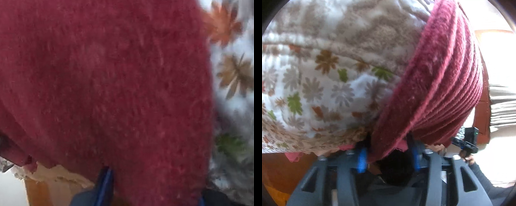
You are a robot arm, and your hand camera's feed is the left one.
Question: distance from camera to the surface at (194, 123)? Measure in mm. Roughly is fine. Don't use digits.
Answer: eighty-four millimetres

Question: So how far away from us is the surface at (215, 107) in this picture? Measure in mm. Roughly is fine. Don't use digits.
Answer: eighty millimetres

Question: What's the depth of the surface at (199, 10) in this frame? Measure in mm. Roughly is fine. Don't use digits.
Answer: seventy millimetres

Question: How far away from the viewer does the surface at (235, 94) sit? Measure in mm. Roughly is fine. Don't use digits.
Answer: seventy-one millimetres

Question: Any idea how far the surface at (202, 68) is from the surface at (235, 94)? Measure in mm. Roughly is fine. Don't use digits.
Answer: fourteen millimetres

Question: Judge whether the surface at (251, 56) lies more than 130 millimetres away from the camera.
Answer: no

